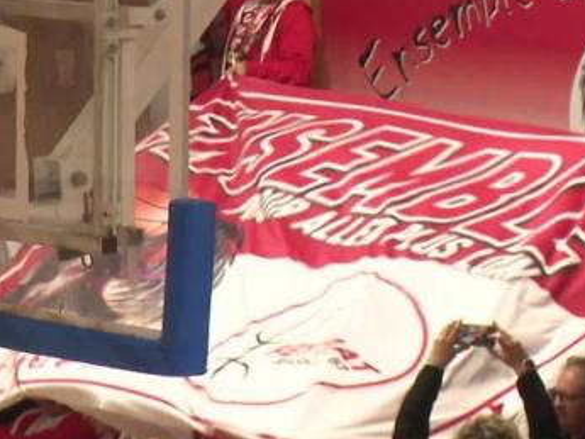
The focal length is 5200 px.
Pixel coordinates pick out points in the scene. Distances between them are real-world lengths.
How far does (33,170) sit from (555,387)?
184 inches

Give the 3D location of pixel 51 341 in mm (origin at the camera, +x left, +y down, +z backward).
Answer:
(606, 307, -13102)

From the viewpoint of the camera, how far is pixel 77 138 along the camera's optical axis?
1301 cm

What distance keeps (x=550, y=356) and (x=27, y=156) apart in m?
5.14

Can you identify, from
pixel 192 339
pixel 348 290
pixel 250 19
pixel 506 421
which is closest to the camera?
pixel 192 339

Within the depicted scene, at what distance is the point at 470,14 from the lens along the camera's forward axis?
22.3 metres

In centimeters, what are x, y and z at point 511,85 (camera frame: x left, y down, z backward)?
(-93, -57, -2204)

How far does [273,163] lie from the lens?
20.3m

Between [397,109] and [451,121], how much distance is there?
320 mm

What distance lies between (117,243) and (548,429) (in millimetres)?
4126

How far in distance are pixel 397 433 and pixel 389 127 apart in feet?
14.2

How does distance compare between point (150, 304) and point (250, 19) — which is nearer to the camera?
point (150, 304)

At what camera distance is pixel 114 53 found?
506 inches

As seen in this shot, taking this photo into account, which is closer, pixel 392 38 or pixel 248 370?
pixel 248 370

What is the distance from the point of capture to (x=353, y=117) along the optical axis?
20.7 meters

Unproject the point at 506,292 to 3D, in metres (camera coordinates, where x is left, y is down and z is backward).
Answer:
(-0.76, 0.26, -18.47)

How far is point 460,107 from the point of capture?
22483 millimetres

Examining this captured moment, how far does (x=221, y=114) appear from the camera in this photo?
21.2 meters

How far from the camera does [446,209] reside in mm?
19401

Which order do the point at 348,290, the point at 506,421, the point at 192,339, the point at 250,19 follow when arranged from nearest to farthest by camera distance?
the point at 192,339 → the point at 506,421 → the point at 348,290 → the point at 250,19

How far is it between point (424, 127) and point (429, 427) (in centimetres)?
343

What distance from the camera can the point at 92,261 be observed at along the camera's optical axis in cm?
1305

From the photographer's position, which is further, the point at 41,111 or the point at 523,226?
the point at 523,226
